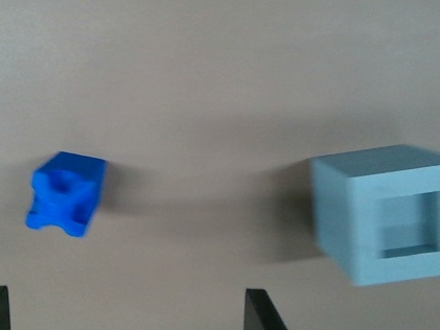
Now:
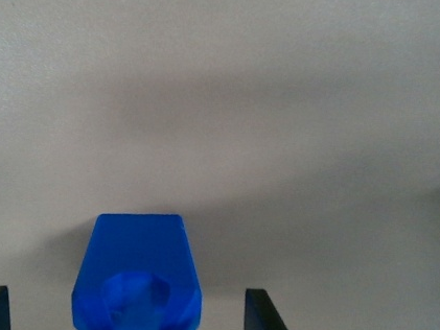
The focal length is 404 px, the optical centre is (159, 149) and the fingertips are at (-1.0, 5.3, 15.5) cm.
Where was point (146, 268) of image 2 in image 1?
[75, 172]
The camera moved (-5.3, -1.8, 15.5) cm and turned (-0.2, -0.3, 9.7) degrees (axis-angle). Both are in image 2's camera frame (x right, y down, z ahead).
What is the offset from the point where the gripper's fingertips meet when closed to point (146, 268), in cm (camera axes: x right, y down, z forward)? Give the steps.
Match in image 1: (75, 172)
Lens distortion: small
Corrected for the turn = (75, 172) rotated by (0.2, 0.3, -9.7) degrees = (82, 184)
Shift in y = 184 - 268 = -84 px
Pixels from centre = 184 - 149 = 35 px
Depth = (focal length × move down - pixels from centre × move ahead) / shift = (404 × (-1.8) - 35 × 15.5) / (-84) = (-727.2 - 542.5) / (-84) = -1269.7 / (-84) = 15.1 cm
Right of the camera = (x - centre x) × depth / focal length = (146 - 159) × 15.1 / 404 = -0.5 cm
Down from the camera = (y - centre y) × depth / focal length = (268 - 149) × 15.1 / 404 = 4.4 cm
From the fingertips = (right, down, depth) - fingertips = (-0.5, 4.4, 15.1) - (-1.0, 5.3, 15.5) = (0.5, -0.9, -0.4) cm
Between the fingers? yes
